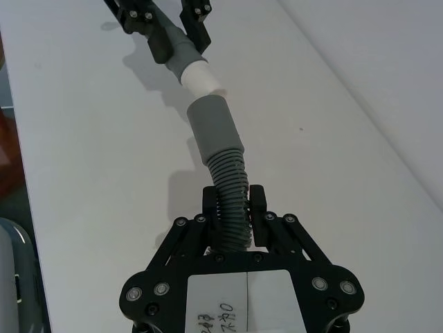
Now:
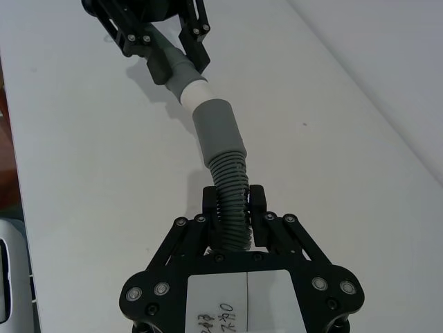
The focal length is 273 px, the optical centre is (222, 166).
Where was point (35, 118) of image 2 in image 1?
[40, 113]
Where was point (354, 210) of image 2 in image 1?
[349, 211]
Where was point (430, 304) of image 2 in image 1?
[417, 300]
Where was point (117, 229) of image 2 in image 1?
[125, 225]
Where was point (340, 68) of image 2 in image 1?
[335, 75]
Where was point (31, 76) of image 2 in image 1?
[35, 71]
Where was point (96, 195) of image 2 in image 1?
[103, 192]
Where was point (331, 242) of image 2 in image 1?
[328, 241]
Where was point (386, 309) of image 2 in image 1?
[378, 304]
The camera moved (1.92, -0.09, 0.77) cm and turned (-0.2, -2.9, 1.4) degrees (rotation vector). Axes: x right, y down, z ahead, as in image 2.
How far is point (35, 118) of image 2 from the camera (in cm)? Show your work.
Match in image 1: (40, 113)
Lens distortion: small
With the camera's turn undone = (40, 113) rotated by (0.2, 2.9, -1.4) degrees = (58, 118)
Parallax in x = 58 - 35 = 23 px
Pixels from centre = 58 - 222 = -164 px
Depth = (focal length * move right - pixels from centre * move ahead) / parallax = (273 * 1.92 - (-164) * 0.77) / 23 = (524.16 - (-126.28)) / 23 = 650.44 / 23 = 28.3 cm
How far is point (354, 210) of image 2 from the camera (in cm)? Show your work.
Match in image 1: (349, 211)
Lens distortion: small
With the camera's turn undone = (349, 211) rotated by (0.2, 2.9, -1.4) degrees = (367, 208)
Parallax in x = 367 - 354 = 13 px
Pixels from centre = 367 - 222 = 145 px
Depth = (focal length * move right - pixels from centre * move ahead) / parallax = (273 * 1.92 - 145 * 0.77) / 13 = (524.16 - 111.65) / 13 = 412.51 / 13 = 31.7 cm
